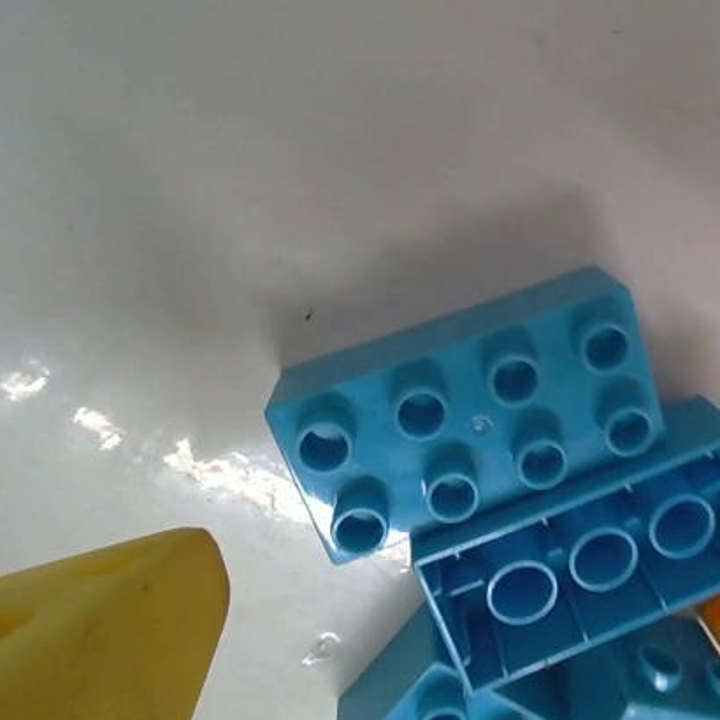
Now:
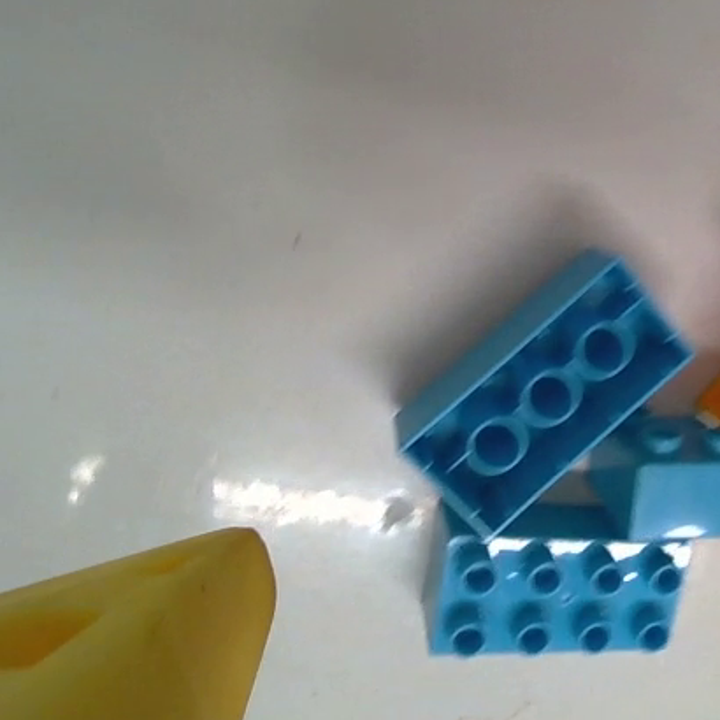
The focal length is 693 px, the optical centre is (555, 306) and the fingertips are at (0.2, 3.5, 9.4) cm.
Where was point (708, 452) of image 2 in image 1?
[710, 695]
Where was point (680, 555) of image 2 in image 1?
out of view
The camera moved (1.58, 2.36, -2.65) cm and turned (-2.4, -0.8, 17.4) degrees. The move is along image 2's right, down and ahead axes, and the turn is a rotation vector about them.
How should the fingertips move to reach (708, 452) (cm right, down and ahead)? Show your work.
Match in image 1: (710, 695)
Lens distortion: small
With the camera's turn undone = (710, 695) rotated by (2.4, 0.8, -17.4) degrees = (820, 596)
Disparity in y = 596 - 452 = 144 px
Pixels from centre = 596 - 306 = 290 px
Depth = (focal length · move down - pixels from centre · move ahead) / disparity = (693 · 2.36 - 290 · (-2.65)) / 144 = (1635.48 - (-768.5)) / 144 = 2403.98 / 144 = 16.7 cm
Right of the camera = (x - centre x) · depth / focal length = (708 - 555) · 16.7 / 693 = 3.7 cm
Down from the camera = (y - centre y) · depth / focal length = (452 - 306) · 16.7 / 693 = 3.5 cm
Offset = (right, down, depth) - fingertips = (3.7, 3.5, 16.7) - (0.2, 3.5, 9.4) = (3.5, 0.0, 7.3) cm
Between the fingers? no
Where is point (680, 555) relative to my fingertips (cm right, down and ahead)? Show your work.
Match in image 1: out of view, so can't triangulate
Depth ≈ 17.6 cm
Right of the camera = (x - centre x) · depth / focal length = (680 - 555) · 17.6 / 693 = 3.2 cm
Down from the camera = (y - centre y) · depth / focal length = (555 - 306) · 17.6 / 693 = 6.3 cm
Offset = (right, down, depth) - fingertips = (3.2, 6.3, 17.6) - (0.2, 3.5, 9.4) = (3.0, 2.8, 8.2) cm
Between the fingers? no
